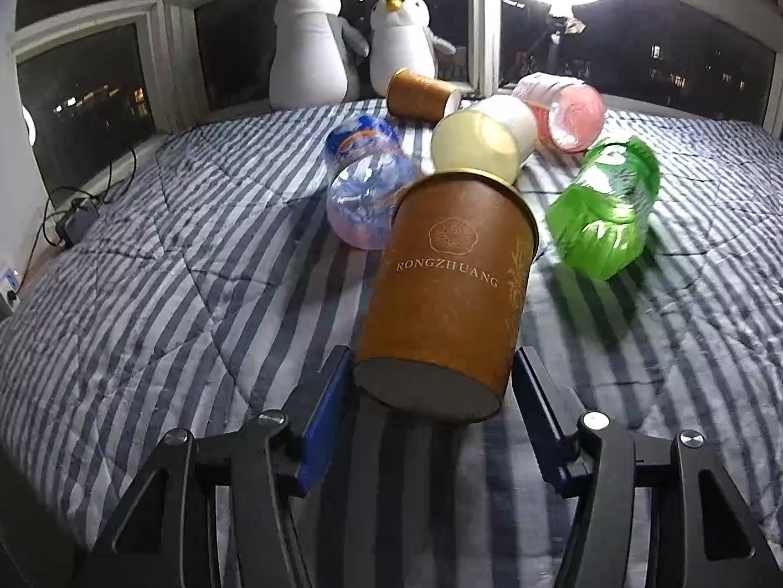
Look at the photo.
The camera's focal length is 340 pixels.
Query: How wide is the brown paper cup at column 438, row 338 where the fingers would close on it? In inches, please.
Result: 2.0 inches.
